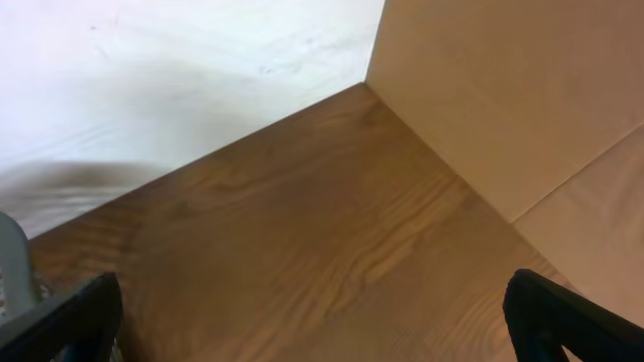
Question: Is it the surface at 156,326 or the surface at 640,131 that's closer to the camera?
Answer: surface at 640,131

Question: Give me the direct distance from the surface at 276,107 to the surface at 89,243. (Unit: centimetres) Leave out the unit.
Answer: 39.0

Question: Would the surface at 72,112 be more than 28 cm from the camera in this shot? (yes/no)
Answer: yes

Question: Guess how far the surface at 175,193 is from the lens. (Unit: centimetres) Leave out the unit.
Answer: 58.8

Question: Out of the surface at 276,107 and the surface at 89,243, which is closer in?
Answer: surface at 89,243

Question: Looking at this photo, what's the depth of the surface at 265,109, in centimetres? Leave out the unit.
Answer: 63.8

